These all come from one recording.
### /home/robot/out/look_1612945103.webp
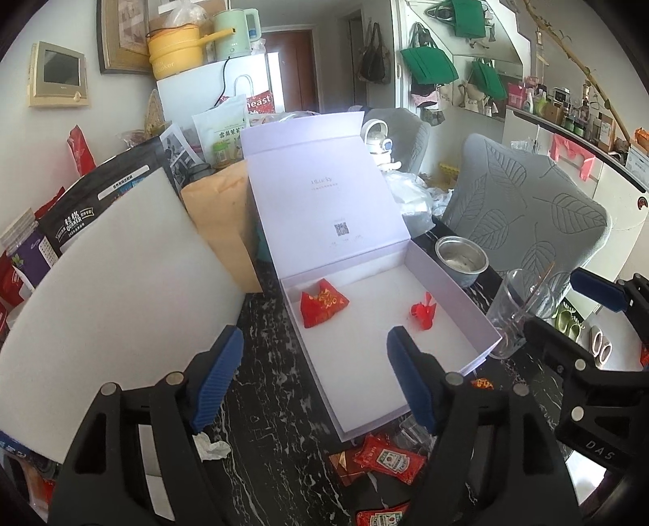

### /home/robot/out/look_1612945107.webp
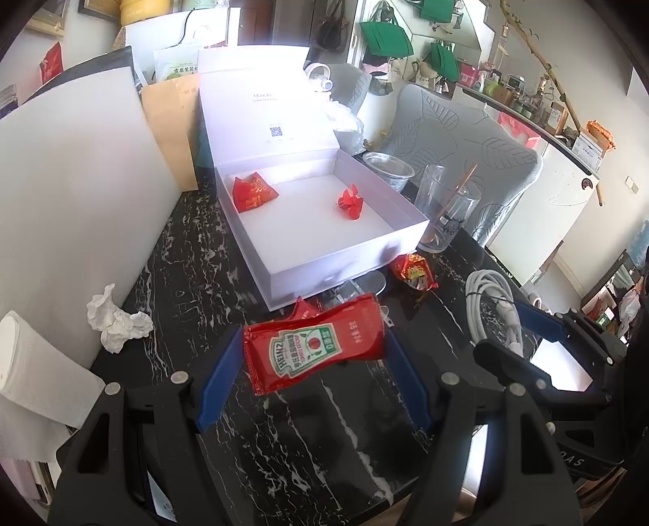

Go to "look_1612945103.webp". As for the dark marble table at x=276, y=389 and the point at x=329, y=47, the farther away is the point at x=329, y=47.
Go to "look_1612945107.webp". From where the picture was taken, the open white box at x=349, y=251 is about 25 cm away.
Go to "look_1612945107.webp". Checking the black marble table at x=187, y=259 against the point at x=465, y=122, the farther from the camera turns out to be the point at x=465, y=122.
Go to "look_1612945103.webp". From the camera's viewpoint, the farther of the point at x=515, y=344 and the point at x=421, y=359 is the point at x=515, y=344.
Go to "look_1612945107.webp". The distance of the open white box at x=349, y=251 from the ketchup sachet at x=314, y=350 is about 15 cm.
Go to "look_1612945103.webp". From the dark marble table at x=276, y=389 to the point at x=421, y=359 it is 25 cm.
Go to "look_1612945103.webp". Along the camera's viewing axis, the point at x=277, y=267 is 35 cm out.
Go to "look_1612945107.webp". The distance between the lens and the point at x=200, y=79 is 33 cm.
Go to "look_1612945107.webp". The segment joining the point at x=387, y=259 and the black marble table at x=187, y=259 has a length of 25 cm.
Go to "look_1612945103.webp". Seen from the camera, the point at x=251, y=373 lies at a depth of 30 cm.
